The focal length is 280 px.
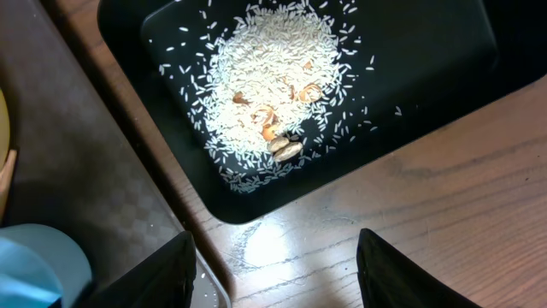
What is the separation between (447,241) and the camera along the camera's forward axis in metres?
0.260

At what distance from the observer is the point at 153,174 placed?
0.818 feet

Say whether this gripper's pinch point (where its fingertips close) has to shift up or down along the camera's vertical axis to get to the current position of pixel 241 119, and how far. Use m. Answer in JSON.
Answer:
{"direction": "up", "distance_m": 0.062}

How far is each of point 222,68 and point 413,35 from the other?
154 millimetres

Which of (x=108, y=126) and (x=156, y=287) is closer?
(x=156, y=287)

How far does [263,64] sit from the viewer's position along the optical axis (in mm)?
220

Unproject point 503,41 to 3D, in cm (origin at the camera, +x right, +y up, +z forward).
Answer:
(18.1, 8.6, 21.3)

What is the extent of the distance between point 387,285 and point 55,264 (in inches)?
10.36

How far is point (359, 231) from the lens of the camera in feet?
0.850

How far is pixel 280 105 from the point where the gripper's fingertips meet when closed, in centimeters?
15.0

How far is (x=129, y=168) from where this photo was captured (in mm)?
245

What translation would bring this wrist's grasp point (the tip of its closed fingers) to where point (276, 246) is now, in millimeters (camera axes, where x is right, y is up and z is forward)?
(6, -55, 169)

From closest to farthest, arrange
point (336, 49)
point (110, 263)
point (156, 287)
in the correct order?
point (156, 287) < point (336, 49) < point (110, 263)

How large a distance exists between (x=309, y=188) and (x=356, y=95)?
8.7cm

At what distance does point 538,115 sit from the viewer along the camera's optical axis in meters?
0.234

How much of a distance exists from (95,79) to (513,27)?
0.331 metres

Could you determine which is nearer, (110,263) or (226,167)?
(226,167)

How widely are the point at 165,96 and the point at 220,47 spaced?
0.196 feet

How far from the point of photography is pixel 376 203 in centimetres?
25.3

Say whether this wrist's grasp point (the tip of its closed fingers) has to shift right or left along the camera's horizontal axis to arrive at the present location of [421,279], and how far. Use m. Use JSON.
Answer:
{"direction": "right", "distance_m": 0.034}

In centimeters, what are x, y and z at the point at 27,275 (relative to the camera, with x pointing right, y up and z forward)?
(-18.7, -9.4, 21.2)

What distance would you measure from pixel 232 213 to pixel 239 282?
3.71 inches

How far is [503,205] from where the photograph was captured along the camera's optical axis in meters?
0.252

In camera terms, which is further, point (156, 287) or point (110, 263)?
point (110, 263)

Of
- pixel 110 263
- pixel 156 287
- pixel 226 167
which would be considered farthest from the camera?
pixel 110 263

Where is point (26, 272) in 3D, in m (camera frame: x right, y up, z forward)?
(-0.189, -0.092, 0.212)

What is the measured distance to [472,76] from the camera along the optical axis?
0.224 m
